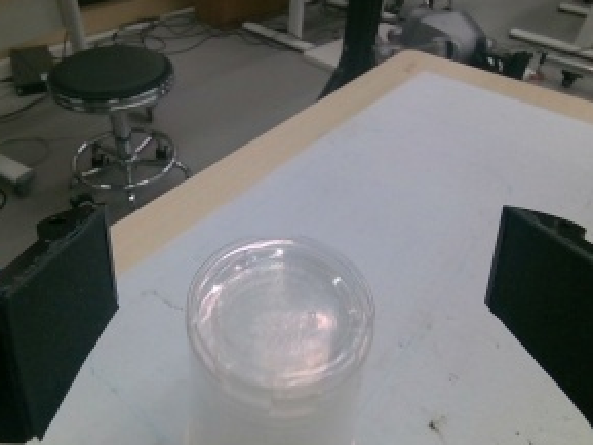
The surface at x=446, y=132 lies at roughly 0.55 m from the camera.
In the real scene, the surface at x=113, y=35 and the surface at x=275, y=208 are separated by 2.38 m, point to point.
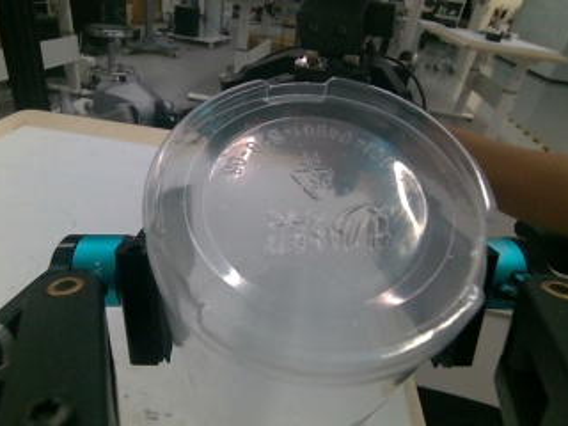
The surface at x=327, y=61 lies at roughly 0.26 m from the camera.
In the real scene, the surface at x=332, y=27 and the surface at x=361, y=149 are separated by 0.18 m, point to point.
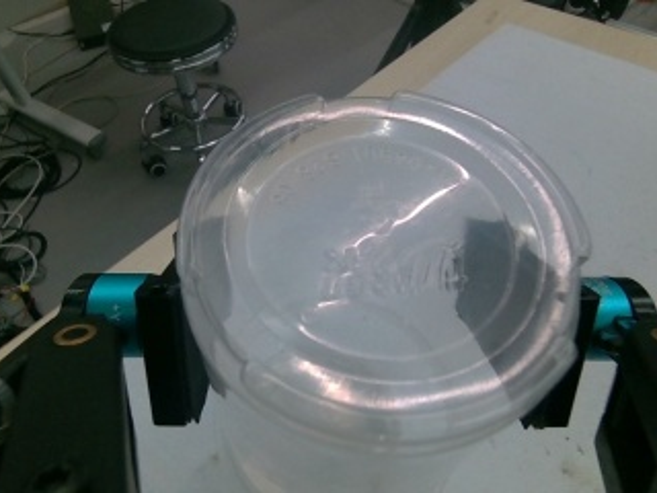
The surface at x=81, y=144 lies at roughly 1.37 m from the camera.
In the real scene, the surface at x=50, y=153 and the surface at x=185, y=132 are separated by 0.47 m, point to point.
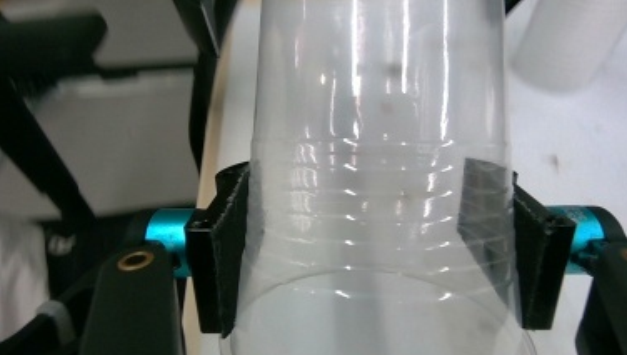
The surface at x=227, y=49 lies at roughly 0.39 m from the camera.
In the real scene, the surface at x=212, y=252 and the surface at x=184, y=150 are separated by 1.23 m, point to point.
